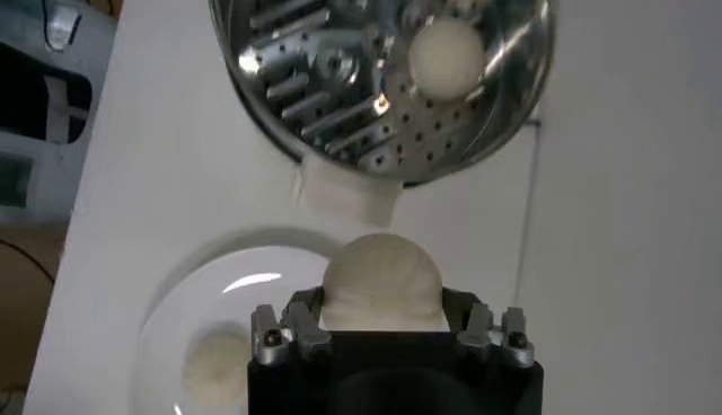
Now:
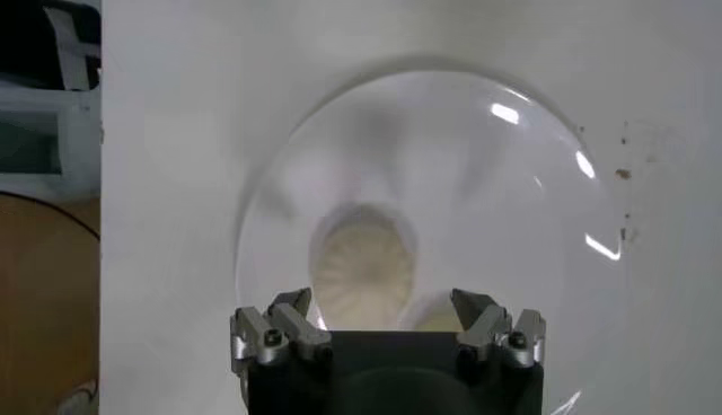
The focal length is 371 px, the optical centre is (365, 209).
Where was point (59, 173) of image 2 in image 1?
[23, 205]
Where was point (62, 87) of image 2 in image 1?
[44, 138]
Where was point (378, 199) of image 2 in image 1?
[242, 317]
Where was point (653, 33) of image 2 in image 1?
[449, 230]
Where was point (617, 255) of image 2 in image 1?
hidden
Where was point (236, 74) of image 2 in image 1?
[164, 225]
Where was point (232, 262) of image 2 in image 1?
[136, 346]
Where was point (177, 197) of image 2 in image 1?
[107, 299]
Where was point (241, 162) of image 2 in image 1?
[156, 282]
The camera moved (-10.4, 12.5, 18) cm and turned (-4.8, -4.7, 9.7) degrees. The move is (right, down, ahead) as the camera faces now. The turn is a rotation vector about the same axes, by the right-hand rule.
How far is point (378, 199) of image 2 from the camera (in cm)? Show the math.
Same point in image 1: (242, 317)
Lens distortion: small
Corrected for the turn = (242, 317) rotated by (4.8, 4.7, -9.7) degrees = (293, 298)
Disparity in y = 298 - 199 = 99 px
Pixels from centre = 298 - 209 = 89 px
Depth = (focal length × move down - pixels from centre × move ahead) / disparity = (371 × 12.5 - 89 × 18) / 99 = (4637.5 - 1602) / 99 = 3035.5 / 99 = 30.7 cm
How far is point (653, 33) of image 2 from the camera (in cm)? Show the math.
Same point in image 1: (449, 230)
Lens distortion: small
Corrected for the turn = (449, 230) rotated by (4.8, 4.7, -9.7) degrees = (481, 182)
Disparity in x = 481 - 653 = -172 px
Pixels from centre = 481 - 365 = 116 px
Depth = (focal length × move right - pixels from centre × move ahead) / disparity = (371 × (-10.4) - 116 × 18) / (-172) = (-3858.4 - 2088) / (-172) = -5946.4 / (-172) = 34.6 cm
